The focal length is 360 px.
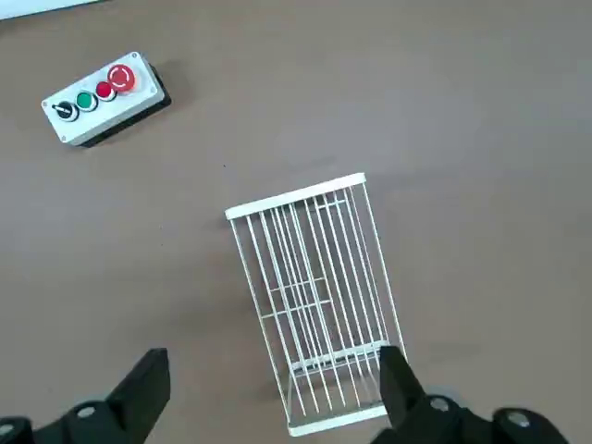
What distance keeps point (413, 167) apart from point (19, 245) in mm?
699

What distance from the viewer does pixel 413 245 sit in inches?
24.45

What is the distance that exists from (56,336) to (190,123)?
0.451 m

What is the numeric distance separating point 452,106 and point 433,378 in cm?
47.9

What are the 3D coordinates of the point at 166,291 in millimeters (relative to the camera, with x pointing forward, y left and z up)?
(631, 232, -121)

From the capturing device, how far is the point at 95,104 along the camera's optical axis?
0.535 metres

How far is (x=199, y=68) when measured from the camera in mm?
598

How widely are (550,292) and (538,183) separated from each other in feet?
0.637

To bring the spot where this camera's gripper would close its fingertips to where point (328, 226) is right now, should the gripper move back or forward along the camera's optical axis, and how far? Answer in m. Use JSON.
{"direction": "forward", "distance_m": 0.462}

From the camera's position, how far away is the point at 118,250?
0.625 metres

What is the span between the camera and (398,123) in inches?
23.75

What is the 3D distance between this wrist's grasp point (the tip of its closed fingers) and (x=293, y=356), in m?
0.517

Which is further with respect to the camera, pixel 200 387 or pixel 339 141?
pixel 200 387

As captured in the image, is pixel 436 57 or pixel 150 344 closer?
pixel 436 57

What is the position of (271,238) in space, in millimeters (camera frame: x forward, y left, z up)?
(618, 44, -25)

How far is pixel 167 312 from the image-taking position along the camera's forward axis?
63.4 cm

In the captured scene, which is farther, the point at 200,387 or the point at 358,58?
the point at 200,387

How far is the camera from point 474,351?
0.637m

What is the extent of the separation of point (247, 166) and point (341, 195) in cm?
16.9

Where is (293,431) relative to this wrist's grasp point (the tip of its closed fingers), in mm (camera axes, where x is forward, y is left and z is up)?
(311, -4, -218)

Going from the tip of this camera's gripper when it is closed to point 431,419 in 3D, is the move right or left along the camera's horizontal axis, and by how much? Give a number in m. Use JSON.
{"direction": "right", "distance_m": 0.043}

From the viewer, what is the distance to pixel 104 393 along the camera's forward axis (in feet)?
2.126

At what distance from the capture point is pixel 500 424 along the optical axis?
91 millimetres

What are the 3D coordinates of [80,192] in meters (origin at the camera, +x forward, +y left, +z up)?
(0.617, 0.375, 0.053)

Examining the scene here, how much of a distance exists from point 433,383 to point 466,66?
55.6cm
